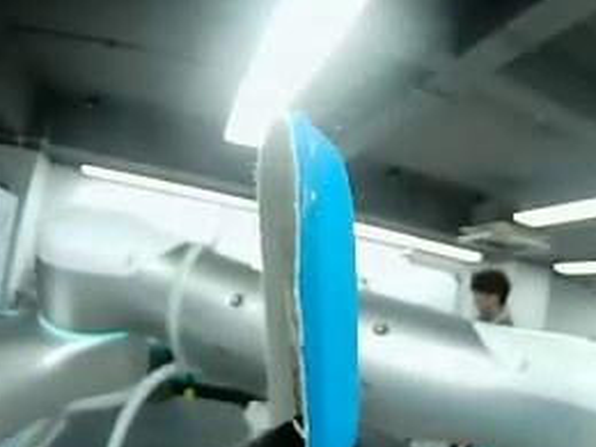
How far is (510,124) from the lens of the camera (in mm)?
3473

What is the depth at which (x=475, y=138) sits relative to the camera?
386.3 centimetres

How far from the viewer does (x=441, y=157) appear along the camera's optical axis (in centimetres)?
445.2

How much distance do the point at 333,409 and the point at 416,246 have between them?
5.435 metres

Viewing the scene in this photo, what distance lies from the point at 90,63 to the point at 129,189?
1.690 m

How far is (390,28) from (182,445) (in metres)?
2.519

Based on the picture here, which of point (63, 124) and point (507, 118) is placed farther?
point (63, 124)

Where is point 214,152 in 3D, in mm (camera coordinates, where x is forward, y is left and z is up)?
(5181, 909, 773)

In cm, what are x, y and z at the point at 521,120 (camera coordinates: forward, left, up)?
(333.7, -167.6, 79.9)

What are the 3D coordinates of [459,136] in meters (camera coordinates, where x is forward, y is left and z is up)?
(3.943, -1.372, 0.756)

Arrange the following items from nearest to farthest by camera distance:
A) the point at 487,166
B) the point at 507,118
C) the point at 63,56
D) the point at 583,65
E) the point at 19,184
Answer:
the point at 583,65 → the point at 507,118 → the point at 63,56 → the point at 487,166 → the point at 19,184

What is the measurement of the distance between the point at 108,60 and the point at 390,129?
250.7 cm

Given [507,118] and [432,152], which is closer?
[507,118]

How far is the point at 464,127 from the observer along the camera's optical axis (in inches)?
148.04

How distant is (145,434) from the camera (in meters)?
1.590

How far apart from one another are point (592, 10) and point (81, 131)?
4.926 meters

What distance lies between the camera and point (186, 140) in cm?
515.6

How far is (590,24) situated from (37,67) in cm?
471.7

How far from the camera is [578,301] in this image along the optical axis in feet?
17.565

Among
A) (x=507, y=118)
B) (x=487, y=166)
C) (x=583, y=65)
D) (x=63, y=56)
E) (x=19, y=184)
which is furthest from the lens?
(x=19, y=184)

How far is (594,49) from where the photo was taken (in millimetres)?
2448

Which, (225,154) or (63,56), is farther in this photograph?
(225,154)

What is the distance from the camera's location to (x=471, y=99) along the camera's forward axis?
3295mm
